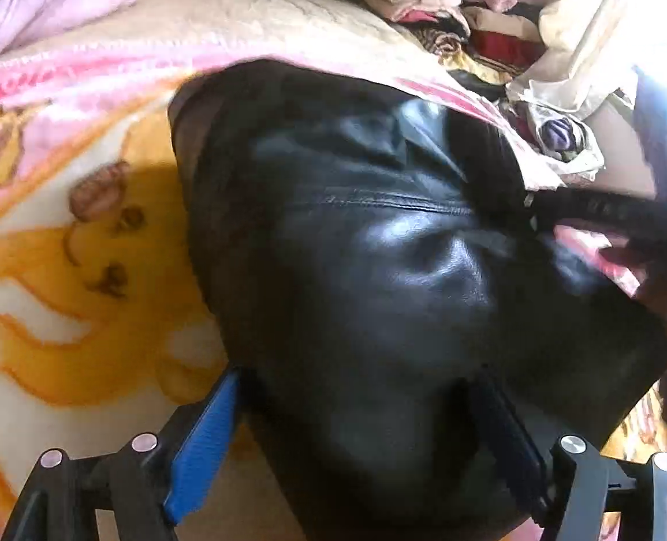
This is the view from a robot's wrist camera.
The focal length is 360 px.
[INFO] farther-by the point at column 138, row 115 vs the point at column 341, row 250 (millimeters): 165
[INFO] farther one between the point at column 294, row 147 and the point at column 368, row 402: point at column 294, row 147
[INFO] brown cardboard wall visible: no
